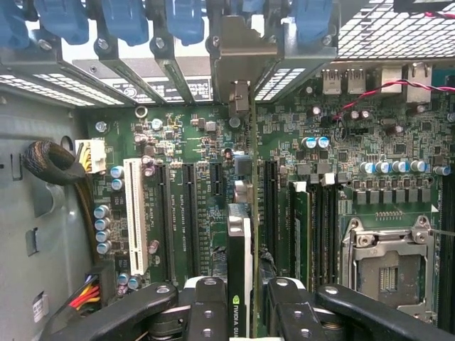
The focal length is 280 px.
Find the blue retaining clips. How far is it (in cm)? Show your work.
Pixel: (188, 17)
Edges: (167, 23), (203, 21)
Apparent size = √((203 − 167)² + (23 − 21)²) = 36 px
Real size ≈ 1.2 cm
Distance from the camera = focal length × real size ÷ apparent size = 280 × 1.2 ÷ 36 = 9.3 cm
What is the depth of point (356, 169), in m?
0.22
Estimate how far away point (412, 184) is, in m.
0.22
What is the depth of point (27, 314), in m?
0.15
